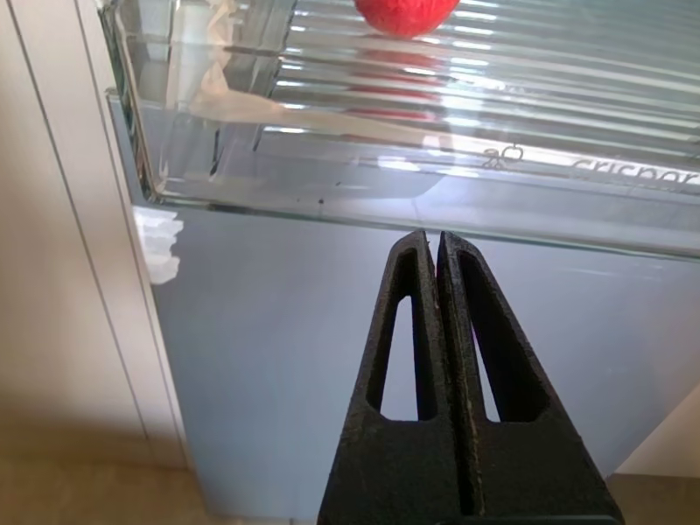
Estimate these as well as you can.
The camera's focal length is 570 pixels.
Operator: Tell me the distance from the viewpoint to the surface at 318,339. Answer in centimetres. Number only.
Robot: 59.8
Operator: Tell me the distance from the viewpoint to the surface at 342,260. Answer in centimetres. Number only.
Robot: 51.2
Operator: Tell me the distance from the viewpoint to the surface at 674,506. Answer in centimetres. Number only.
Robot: 103.9
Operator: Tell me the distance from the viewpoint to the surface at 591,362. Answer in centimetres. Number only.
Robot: 61.9
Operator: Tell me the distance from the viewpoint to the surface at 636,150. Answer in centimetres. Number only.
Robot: 43.5
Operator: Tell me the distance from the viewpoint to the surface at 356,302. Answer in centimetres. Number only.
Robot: 55.3
